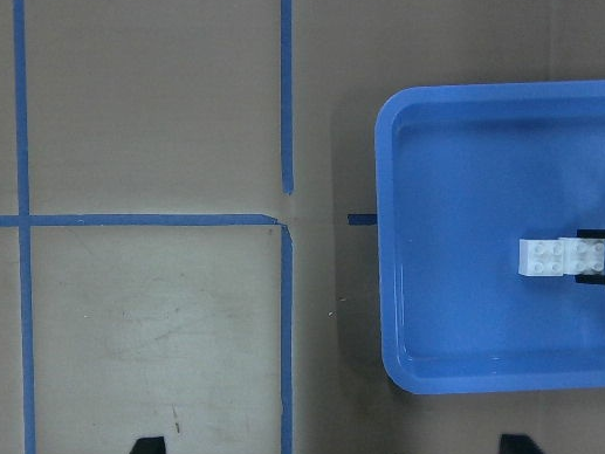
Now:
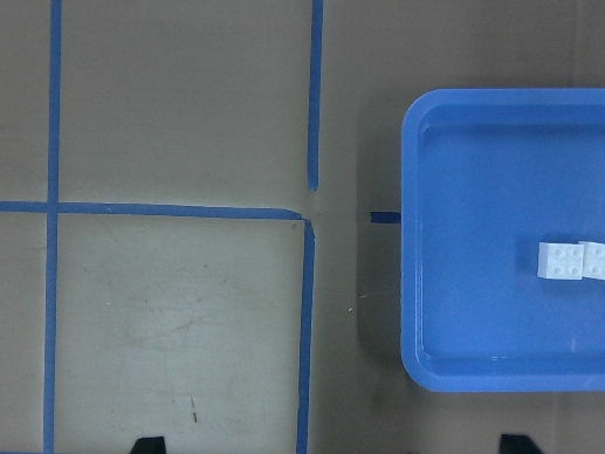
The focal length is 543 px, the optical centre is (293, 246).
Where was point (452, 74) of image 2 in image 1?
[425, 71]
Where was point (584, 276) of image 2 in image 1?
[565, 273]
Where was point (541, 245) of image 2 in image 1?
[521, 242]
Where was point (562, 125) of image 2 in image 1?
[539, 119]
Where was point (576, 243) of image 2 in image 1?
[556, 240]
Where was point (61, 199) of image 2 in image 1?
[32, 212]
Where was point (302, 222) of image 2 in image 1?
[279, 227]
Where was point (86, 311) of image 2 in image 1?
[62, 325]
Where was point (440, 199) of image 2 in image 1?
[418, 199]
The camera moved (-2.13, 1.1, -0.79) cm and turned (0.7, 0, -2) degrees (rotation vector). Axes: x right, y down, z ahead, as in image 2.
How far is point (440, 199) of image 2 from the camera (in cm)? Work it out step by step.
Match in image 1: (418, 199)
Lens distortion: small
With the camera's turn undone = (418, 199) rotated by (-0.7, 0, 2) degrees = (419, 210)
Disparity in x = 419 − 440 = -21 px
Pixels from centre = 419 − 293 = 126 px
Depth = (focal length × move right − pixels from centre × move ahead) ÷ disparity = (543 × (-2.13) − 126 × (-0.79)) ÷ (-21) = (-1156.59 − (-99.54)) ÷ (-21) = -1057.05 ÷ (-21) = 50.3 cm
